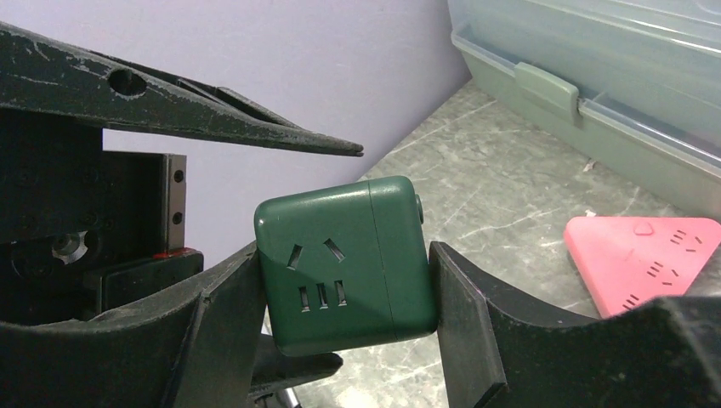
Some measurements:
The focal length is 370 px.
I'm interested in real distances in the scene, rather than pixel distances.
Measured point to point, pixel column 195, row 293 and pixel column 151, row 65 are 45.1 centimeters apart.
The Euclidean distance from pixel column 70, row 220 to pixel column 165, row 167 measures 4.8 centimeters.
The camera sees pixel column 112, row 189 at a depth of 14.8 centimeters.
